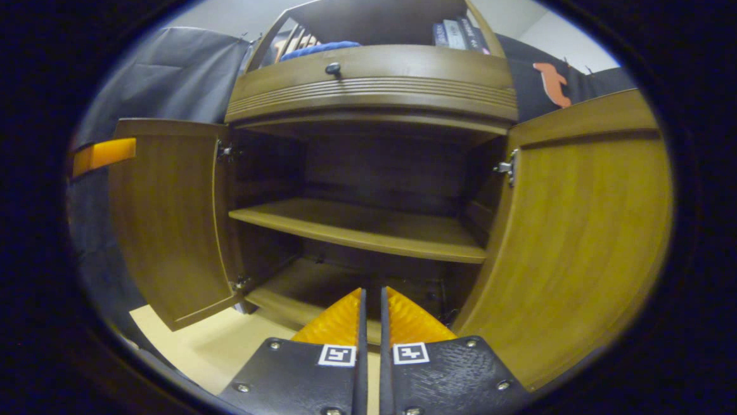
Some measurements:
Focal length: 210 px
- Not the pixel distance, the real one: how far is the spot at pixel (294, 157) from the spot at pixel (297, 345)? (in cm) Round it.
- 62 cm
- Out of the spot at pixel (265, 189) and the spot at pixel (300, 157), which one is the farther away?
- The spot at pixel (300, 157)
- The spot at pixel (300, 157) and the spot at pixel (384, 158): distance? (in cm) Round it.
- 28 cm
- How far is the spot at pixel (409, 314) away from the spot at pixel (265, 189)? (in cm) Round it.
- 51 cm
- is the spot at pixel (384, 158) closer than 100 cm to the camera
- Yes
